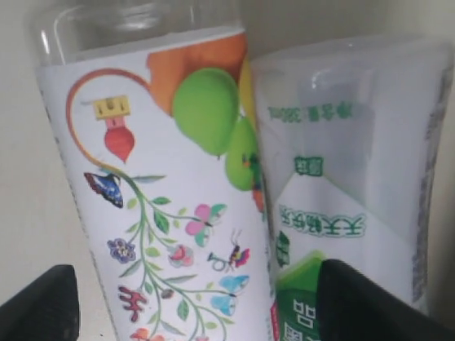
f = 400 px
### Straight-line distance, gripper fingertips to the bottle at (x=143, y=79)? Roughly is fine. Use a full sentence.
Measured at the fingertips, my distance to the bottle at (x=143, y=79) is 6 centimetres.

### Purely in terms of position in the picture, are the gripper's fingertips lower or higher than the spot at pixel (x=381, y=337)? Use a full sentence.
In the picture, the gripper's fingertips appear higher than the spot at pixel (x=381, y=337).

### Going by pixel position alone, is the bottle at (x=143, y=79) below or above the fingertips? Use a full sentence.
The bottle at (x=143, y=79) appears above the fingertips in the camera image.

